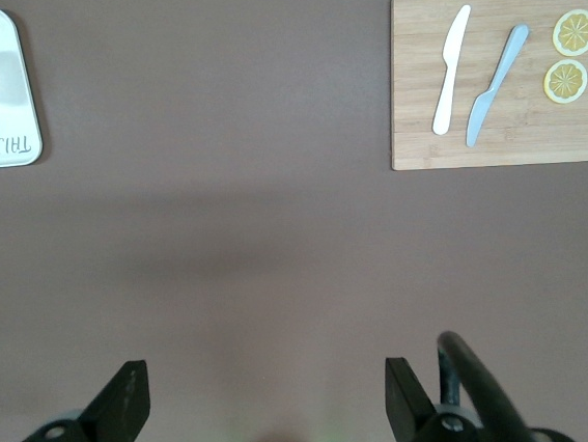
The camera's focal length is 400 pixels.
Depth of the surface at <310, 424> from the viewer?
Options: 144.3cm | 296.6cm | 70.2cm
70.2cm
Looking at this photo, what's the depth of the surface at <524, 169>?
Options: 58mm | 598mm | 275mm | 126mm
598mm
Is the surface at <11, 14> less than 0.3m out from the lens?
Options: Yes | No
No
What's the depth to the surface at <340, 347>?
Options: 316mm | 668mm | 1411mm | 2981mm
668mm
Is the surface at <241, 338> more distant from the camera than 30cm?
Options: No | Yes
Yes
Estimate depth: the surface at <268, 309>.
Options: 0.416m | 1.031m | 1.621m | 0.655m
0.655m
